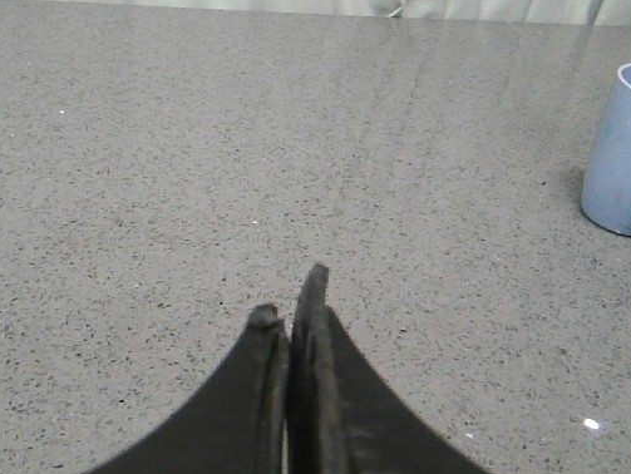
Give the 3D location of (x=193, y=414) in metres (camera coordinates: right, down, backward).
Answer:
(-0.015, 0.023, -0.079)

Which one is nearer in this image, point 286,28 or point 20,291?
point 20,291

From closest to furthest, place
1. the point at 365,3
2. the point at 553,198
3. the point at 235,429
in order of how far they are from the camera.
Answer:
1. the point at 235,429
2. the point at 553,198
3. the point at 365,3

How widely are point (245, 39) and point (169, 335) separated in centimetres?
44.5

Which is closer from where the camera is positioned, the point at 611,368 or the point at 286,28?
the point at 611,368

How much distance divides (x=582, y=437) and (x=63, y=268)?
29.6 centimetres

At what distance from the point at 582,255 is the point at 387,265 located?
5.55 inches

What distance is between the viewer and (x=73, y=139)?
1.567ft

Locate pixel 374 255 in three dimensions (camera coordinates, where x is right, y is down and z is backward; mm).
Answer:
(39, 12, -406)

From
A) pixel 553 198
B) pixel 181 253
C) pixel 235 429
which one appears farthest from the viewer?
pixel 553 198

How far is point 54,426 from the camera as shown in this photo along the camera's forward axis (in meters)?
0.28

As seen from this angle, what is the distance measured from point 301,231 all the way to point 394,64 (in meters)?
0.33

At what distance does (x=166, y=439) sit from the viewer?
0.236 feet

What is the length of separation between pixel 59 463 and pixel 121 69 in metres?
0.42

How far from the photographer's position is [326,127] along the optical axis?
0.54 meters

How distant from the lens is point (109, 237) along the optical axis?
0.39 metres

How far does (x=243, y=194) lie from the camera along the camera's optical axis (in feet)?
1.45

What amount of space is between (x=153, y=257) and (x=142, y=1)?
479 mm

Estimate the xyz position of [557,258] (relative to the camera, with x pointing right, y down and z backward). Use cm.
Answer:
(16.4, 1.5, -42.5)

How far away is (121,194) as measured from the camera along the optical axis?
427mm

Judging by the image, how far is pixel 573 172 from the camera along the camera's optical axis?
0.52 meters

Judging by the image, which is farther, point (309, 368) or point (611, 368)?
point (611, 368)

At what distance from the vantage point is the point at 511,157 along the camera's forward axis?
0.53 meters
